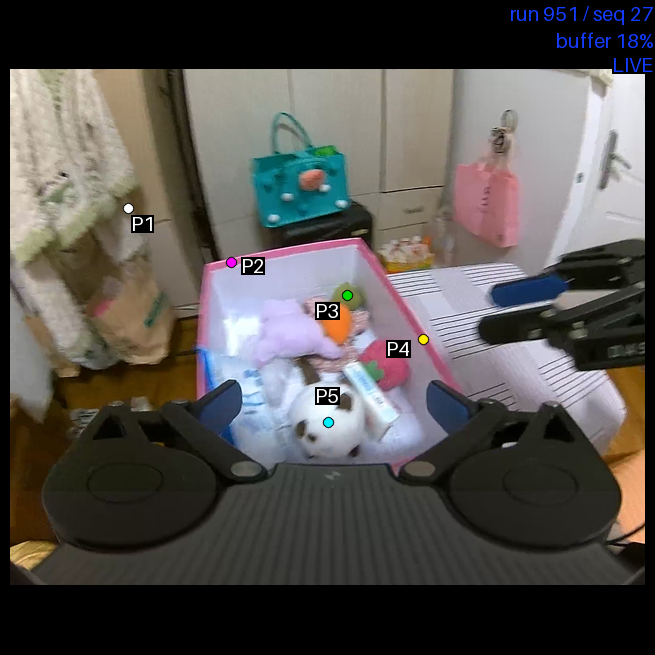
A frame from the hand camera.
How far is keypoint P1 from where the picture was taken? Roughly 34.9 inches
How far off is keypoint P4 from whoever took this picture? Roughly 10.4 inches
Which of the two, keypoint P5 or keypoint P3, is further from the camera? Keypoint P3
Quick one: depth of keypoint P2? Roughly 14.0 inches
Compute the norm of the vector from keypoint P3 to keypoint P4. Roughly 6.4 inches
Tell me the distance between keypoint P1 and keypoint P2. Roughly 35.6 inches
